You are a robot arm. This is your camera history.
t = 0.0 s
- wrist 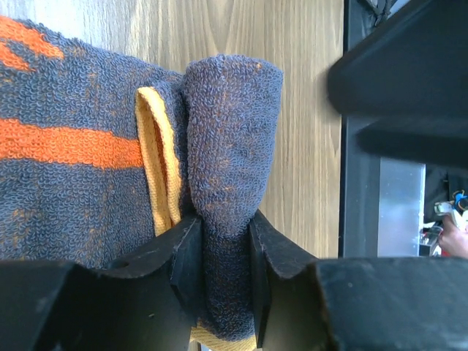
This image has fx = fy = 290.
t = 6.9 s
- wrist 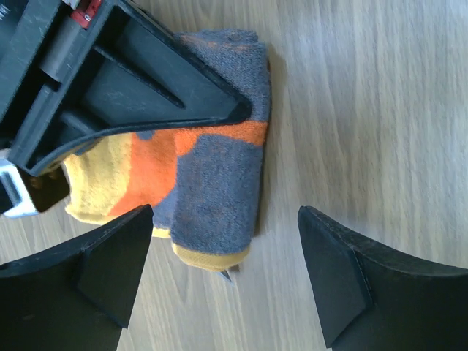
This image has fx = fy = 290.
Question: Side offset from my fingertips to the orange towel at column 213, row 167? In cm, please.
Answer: Left by 0.8 centimeters.

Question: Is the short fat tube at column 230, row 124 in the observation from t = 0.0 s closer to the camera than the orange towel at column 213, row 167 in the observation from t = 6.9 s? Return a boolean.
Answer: True

